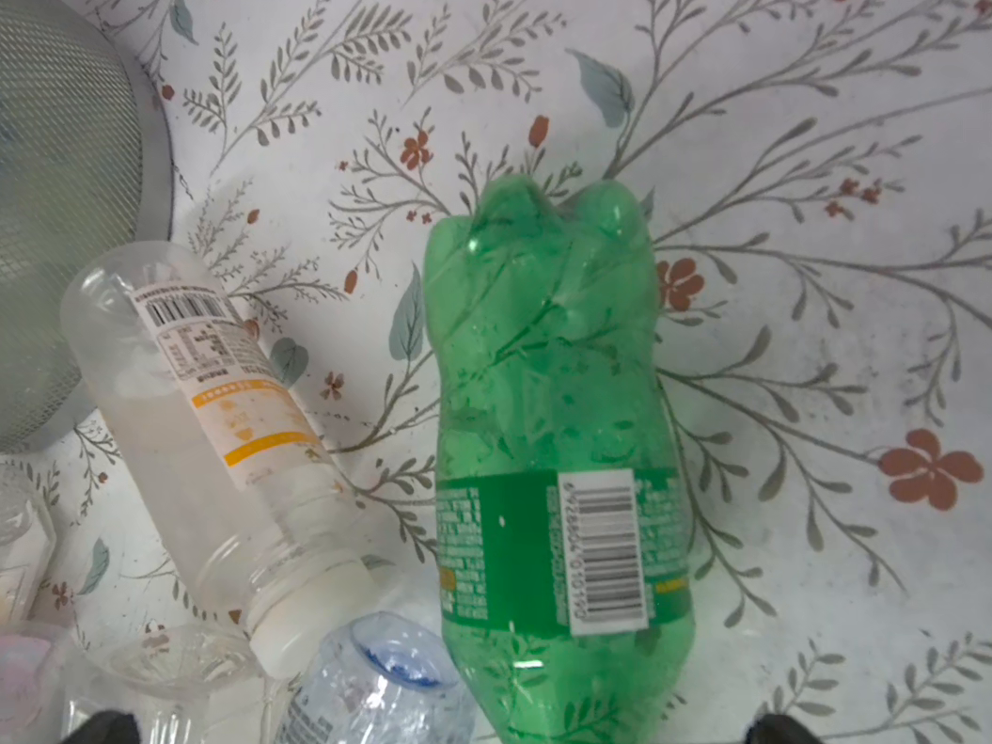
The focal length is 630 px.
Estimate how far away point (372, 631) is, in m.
0.184
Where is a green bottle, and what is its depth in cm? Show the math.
Position in the image: (556, 468)
Endpoints: (439, 560), (690, 546)
Apparent size = sqrt((690 - 439)^2 + (560 - 546)^2) = 251 px
Real size ≈ 5.8 cm
Depth = focal length * real size / apparent size = 630 * 5.8 / 251 = 14.6 cm
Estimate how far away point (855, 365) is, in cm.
16.3
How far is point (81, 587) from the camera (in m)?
0.294
